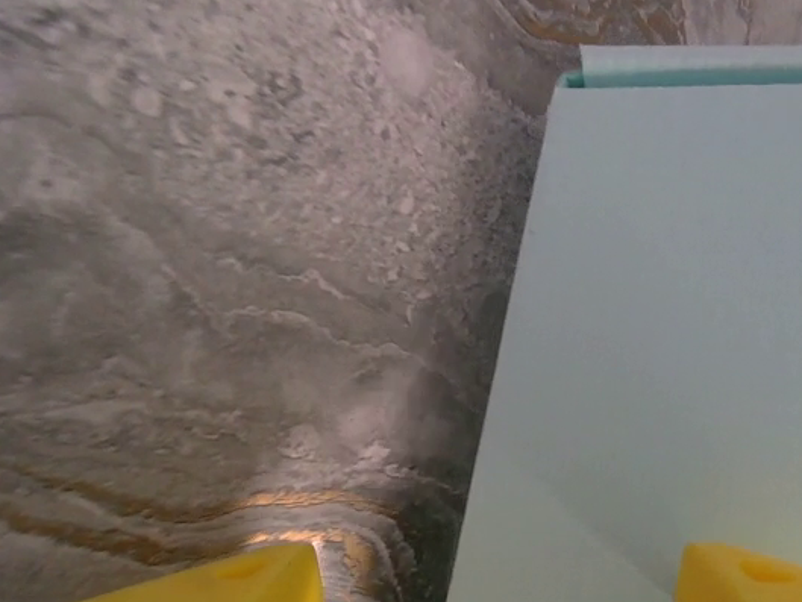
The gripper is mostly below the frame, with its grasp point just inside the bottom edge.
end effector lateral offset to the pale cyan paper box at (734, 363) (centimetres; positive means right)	+4.4
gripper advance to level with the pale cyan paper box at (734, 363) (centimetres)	3.1
